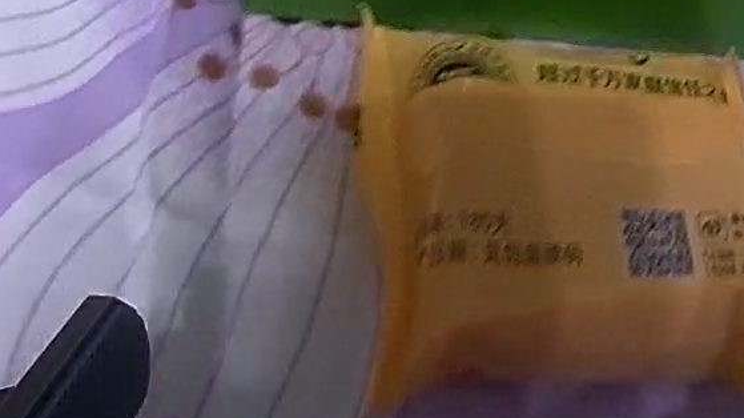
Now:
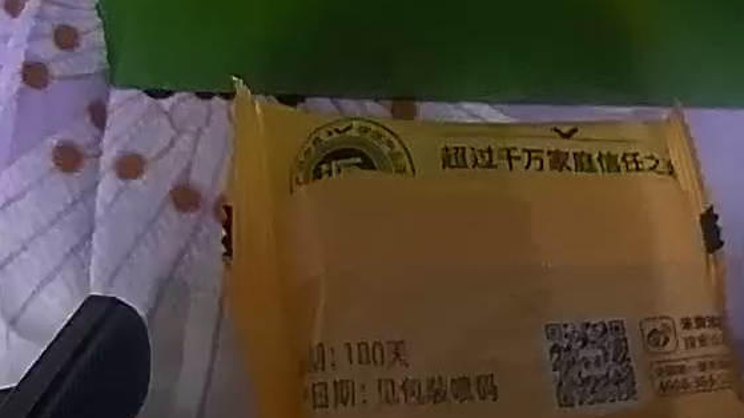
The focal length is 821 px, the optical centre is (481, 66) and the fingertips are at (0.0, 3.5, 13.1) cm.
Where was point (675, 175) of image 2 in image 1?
[728, 102]
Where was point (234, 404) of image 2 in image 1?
[356, 267]
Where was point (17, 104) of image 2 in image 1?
[169, 20]
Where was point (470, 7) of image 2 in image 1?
out of view
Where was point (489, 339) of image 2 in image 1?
[575, 216]
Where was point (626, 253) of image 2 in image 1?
[686, 158]
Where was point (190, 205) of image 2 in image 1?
[316, 112]
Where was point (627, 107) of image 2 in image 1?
[690, 48]
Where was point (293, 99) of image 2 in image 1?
[408, 27]
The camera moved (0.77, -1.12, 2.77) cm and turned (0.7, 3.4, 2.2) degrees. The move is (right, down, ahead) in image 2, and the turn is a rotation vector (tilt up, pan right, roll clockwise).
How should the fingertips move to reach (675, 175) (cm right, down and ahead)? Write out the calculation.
In image 1: (728, 102)
Lens distortion: small
Without the rotation = (728, 102) rotated by (-0.7, -3.4, -2.2) degrees = (677, 103)
Disparity in y = 103 - 175 = -72 px
Pixels from centre = 103 - 66 = 37 px
Depth = (focal length × move down - pixels from centre × move ahead) / disparity = (821 × (-1.12) - 37 × 2.77) / (-72) = (-919.52 - 102.49) / (-72) = -1022.01 / (-72) = 14.2 cm
Right of the camera = (x - centre x) × depth / focal length = (675 - 481) × 14.2 / 821 = 3.4 cm
Down from the camera = (y - centre y) × depth / focal length = (175 - 66) × 14.2 / 821 = 1.9 cm
Offset = (right, down, depth) - fingertips = (3.4, 1.9, 14.2) - (0.0, 3.5, 13.1) = (3.4, -1.6, 1.1) cm
Between the fingers? maybe
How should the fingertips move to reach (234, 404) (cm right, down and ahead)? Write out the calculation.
In image 1: (356, 267)
Lens distortion: too large to triangulate
Depth ≈ 11.8 cm
Right of the camera ≈ -3.9 cm
Down from the camera ≈ 5.3 cm
Offset = (right, down, depth) - fingertips = (-3.9, 5.3, 11.8) - (0.0, 3.5, 13.1) = (-3.9, 1.8, -1.3) cm
Between the fingers? maybe
